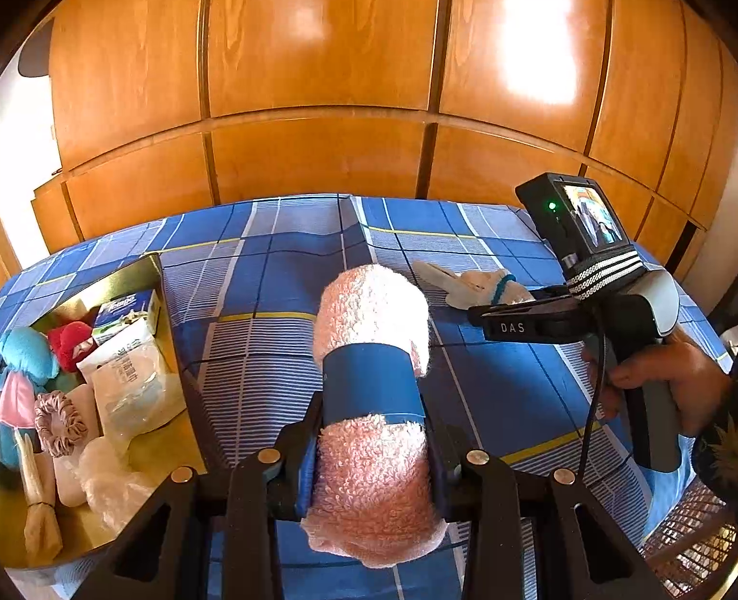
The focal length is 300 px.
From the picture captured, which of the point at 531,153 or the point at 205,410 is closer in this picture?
the point at 205,410

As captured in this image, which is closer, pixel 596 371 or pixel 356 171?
pixel 596 371

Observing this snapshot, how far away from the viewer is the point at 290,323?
0.257 m

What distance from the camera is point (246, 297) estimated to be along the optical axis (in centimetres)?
27.9

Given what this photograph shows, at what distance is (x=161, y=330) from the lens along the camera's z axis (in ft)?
0.770

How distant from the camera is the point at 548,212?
145mm

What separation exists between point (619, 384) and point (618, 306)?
6.4 centimetres

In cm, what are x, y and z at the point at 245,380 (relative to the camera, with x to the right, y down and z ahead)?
(-9.5, 6.0, 20.8)

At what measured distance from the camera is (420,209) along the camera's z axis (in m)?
0.451

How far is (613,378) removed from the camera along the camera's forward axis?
135 mm

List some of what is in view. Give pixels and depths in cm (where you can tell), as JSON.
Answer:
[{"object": "blue plush", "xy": [23, 356]}, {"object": "pink scrunchie", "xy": [61, 423]}, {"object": "rolled pink towel", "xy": [374, 395], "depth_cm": 9.2}, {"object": "wicker basket", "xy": [692, 559]}, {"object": "gold-lined box", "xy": [147, 269], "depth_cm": 25.9}]

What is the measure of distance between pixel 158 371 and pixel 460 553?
0.241m

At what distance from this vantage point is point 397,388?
96 mm

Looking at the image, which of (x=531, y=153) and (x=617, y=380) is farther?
(x=531, y=153)

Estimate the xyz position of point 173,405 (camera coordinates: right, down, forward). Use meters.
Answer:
(-0.145, 0.075, 0.173)

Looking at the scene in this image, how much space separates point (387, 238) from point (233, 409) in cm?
28.0

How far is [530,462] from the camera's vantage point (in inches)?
6.56

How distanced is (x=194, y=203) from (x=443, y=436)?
56.7 cm
